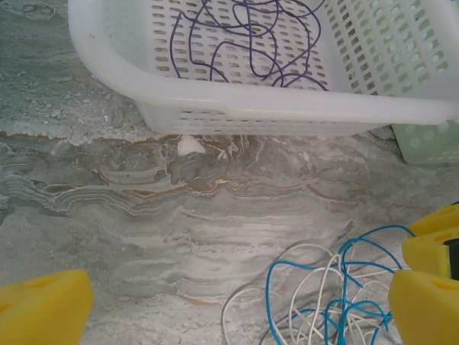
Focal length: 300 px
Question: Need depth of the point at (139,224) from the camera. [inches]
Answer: Roughly 7.9 inches from the viewpoint.

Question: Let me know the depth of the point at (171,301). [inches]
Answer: Roughly 7.5 inches.

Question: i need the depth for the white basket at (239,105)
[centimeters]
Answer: Approximately 13.1 centimeters.

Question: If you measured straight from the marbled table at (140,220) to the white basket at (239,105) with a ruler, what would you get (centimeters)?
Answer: ~11.4 centimeters

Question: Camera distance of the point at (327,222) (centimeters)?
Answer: I'd say 24.7 centimeters.

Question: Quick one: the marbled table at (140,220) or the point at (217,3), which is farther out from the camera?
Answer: That would be the point at (217,3).

